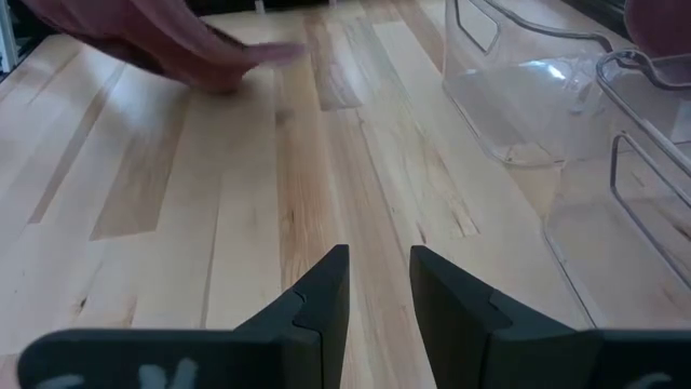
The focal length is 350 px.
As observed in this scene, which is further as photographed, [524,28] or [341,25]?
[341,25]

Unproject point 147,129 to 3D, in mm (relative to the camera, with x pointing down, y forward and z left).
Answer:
(-64, 331, 190)

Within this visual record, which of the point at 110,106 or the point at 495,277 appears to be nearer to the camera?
the point at 495,277

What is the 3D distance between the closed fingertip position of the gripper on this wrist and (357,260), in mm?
114

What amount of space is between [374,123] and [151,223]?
196mm

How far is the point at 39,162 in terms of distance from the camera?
30.6 cm

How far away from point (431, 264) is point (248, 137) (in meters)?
0.258

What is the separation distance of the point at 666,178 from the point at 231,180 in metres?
0.256

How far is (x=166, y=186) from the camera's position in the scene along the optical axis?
276mm

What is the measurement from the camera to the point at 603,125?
155 mm

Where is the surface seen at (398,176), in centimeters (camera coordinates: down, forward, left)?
(-1.5, 26.9, -4.0)

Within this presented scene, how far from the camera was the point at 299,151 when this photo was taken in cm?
29.5

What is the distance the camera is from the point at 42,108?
365 millimetres

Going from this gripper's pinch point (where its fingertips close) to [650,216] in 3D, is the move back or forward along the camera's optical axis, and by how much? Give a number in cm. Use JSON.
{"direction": "forward", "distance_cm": 3.1}

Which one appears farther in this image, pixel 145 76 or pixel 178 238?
pixel 145 76

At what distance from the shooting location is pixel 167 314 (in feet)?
0.667

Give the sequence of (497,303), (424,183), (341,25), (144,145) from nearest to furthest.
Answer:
(497,303) < (424,183) < (144,145) < (341,25)

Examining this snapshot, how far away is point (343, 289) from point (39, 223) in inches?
11.33

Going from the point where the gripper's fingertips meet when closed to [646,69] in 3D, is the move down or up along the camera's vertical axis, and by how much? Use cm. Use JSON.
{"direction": "up", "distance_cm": 8.3}

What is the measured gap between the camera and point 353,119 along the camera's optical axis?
0.322 meters

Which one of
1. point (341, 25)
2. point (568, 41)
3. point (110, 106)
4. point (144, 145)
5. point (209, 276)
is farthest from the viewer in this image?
point (341, 25)

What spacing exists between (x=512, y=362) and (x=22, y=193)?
0.366 meters

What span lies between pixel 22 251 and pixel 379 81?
0.326 meters

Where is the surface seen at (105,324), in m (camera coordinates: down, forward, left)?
(0.074, 0.201, 0.140)

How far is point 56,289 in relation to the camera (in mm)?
219

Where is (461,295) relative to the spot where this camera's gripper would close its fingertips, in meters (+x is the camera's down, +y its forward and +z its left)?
(0.002, -0.038, -0.013)

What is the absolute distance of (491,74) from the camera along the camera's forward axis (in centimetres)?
24.8
